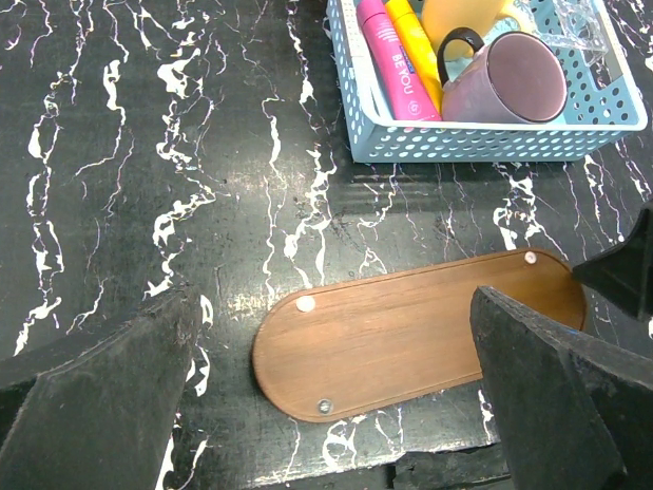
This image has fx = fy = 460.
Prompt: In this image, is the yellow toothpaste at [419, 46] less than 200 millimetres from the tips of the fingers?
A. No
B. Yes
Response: A. No

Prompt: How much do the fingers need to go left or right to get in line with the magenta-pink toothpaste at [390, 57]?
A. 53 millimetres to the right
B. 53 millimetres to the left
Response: A. 53 millimetres to the right

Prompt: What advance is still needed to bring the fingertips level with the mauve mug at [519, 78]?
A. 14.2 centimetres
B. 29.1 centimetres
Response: B. 29.1 centimetres

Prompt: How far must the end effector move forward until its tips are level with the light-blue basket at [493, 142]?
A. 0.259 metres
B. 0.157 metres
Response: A. 0.259 metres

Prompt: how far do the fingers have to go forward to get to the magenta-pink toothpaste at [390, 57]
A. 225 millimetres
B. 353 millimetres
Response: B. 353 millimetres

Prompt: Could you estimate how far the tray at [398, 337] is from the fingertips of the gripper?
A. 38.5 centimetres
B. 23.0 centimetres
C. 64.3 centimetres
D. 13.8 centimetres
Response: B. 23.0 centimetres

